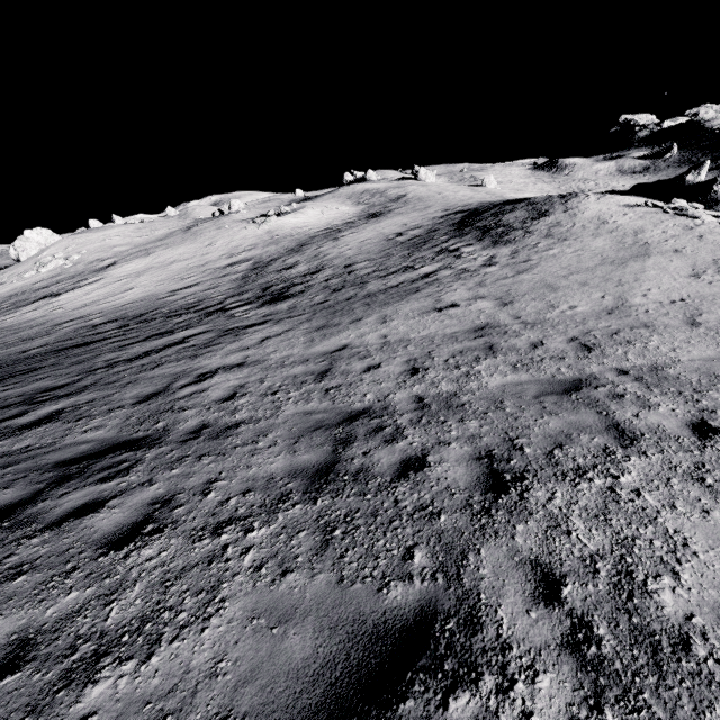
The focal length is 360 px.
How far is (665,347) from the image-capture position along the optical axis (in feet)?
26.5

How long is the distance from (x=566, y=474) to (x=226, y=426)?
5.44 meters

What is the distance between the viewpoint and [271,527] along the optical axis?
3.87 metres

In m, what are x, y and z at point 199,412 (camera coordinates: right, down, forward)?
(-3.28, 1.07, 7.36)

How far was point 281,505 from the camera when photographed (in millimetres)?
4211

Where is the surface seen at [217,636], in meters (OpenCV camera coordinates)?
(-1.08, 2.10, 2.74)

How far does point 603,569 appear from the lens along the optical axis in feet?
9.80

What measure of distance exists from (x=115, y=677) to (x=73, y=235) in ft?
183

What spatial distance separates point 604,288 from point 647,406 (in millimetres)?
8126

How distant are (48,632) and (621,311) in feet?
42.8

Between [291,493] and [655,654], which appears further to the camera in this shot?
[291,493]

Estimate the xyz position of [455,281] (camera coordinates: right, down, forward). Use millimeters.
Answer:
(4074, -3351, 15430)

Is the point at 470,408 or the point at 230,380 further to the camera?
the point at 230,380

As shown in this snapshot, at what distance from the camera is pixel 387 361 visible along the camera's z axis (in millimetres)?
8914

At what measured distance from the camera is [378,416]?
6352 mm

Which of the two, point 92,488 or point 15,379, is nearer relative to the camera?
point 92,488

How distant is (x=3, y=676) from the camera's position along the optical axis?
101 inches

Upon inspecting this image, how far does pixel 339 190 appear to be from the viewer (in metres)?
66.9

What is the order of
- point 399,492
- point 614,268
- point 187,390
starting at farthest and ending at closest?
point 614,268, point 187,390, point 399,492

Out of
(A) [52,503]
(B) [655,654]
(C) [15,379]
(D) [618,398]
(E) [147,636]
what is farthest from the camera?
(C) [15,379]

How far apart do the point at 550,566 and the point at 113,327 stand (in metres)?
20.5

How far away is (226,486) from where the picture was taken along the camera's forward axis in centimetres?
468

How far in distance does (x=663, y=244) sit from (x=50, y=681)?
21.3 metres
